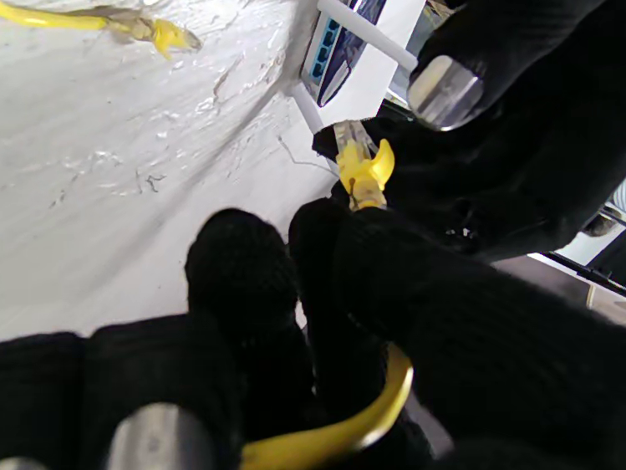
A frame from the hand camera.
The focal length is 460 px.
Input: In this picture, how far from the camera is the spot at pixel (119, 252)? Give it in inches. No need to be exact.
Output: 12 inches.
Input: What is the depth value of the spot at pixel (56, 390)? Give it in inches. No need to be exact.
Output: 2 inches.
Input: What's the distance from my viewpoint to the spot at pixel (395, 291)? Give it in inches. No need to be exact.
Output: 3 inches.
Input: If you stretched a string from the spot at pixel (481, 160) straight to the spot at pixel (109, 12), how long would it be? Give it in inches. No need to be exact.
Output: 7 inches.
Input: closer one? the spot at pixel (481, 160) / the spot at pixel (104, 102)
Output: The spot at pixel (481, 160).
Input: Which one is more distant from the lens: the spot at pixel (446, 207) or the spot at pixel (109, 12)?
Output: The spot at pixel (109, 12).
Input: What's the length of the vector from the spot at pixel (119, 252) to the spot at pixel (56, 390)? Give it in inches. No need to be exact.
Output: 10 inches.
